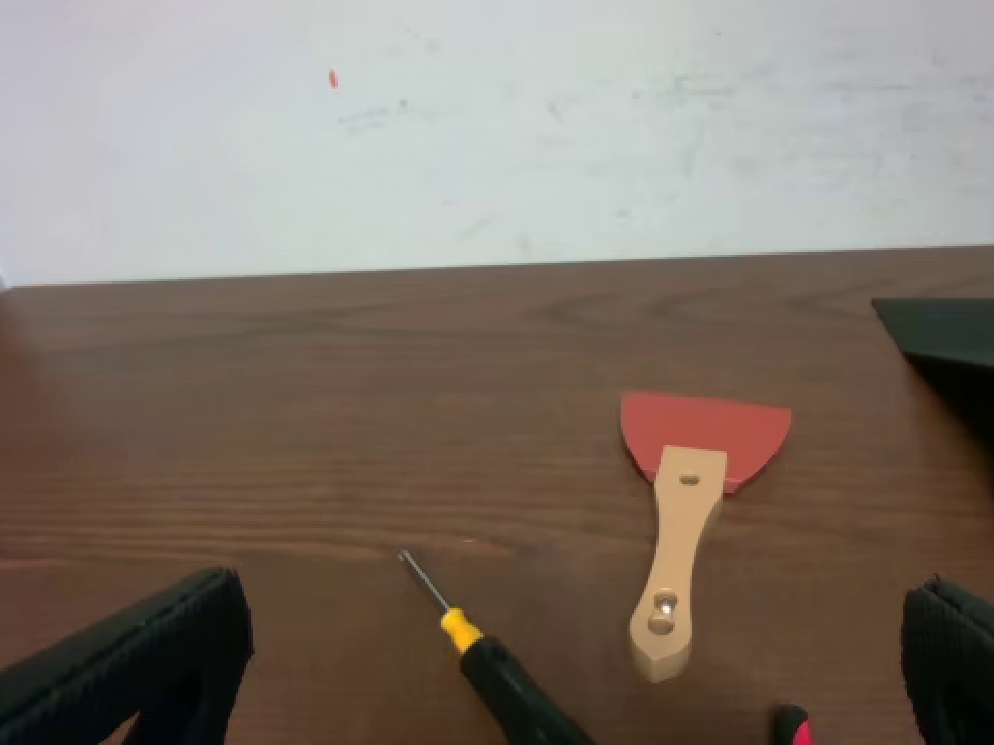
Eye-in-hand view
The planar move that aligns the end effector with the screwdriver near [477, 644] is 40 millimetres left and 140 millimetres down.
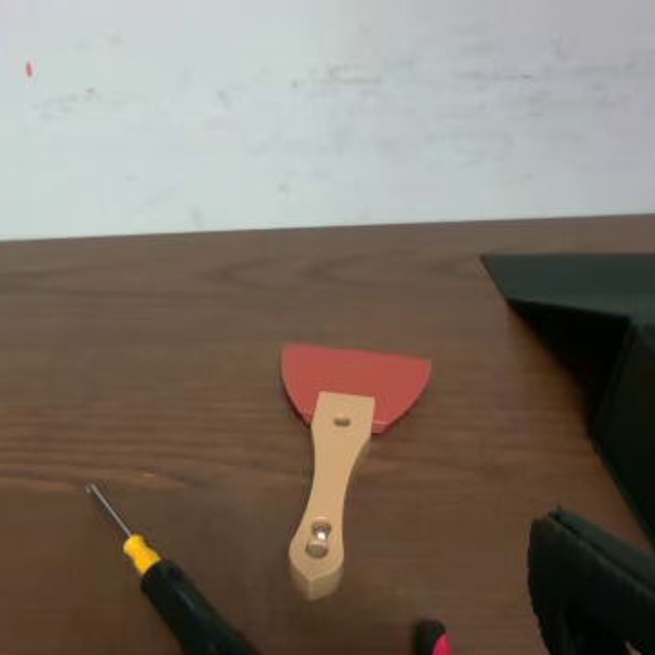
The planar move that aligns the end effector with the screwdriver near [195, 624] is 20 millimetres left and 142 millimetres down.
